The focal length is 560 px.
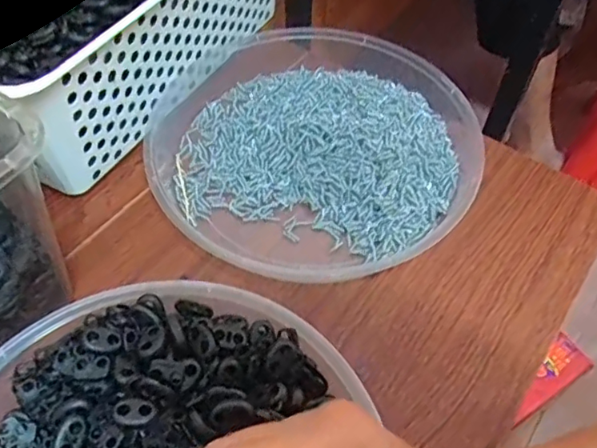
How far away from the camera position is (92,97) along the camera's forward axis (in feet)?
1.17

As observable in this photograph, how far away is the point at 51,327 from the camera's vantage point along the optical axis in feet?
1.01

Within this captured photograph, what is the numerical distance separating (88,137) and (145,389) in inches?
7.13

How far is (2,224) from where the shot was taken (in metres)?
0.33

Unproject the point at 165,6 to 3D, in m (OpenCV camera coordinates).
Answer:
(-0.090, -0.146, 0.379)

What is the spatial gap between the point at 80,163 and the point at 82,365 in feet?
0.50

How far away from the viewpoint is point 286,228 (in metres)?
0.39

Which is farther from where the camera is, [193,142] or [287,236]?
[193,142]

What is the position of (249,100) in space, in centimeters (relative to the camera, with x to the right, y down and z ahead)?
(-4.0, -10.1, 46.0)

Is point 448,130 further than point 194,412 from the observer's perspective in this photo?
Yes

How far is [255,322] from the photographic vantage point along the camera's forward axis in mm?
319

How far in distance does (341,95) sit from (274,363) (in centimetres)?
22.0

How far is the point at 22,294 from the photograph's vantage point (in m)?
0.32

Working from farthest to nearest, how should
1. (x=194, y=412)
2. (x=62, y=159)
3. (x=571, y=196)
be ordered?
(x=571, y=196), (x=62, y=159), (x=194, y=412)

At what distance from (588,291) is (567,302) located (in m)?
0.80

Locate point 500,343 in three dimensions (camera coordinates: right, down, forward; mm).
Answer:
(125, 74, 350)

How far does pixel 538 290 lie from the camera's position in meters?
0.38

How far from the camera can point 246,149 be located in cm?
41.9

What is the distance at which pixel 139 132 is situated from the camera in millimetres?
420

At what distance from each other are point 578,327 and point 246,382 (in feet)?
3.26

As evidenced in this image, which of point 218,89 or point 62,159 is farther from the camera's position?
point 218,89

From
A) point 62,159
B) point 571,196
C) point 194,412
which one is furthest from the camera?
point 571,196

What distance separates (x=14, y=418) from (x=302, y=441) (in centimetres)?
18.6
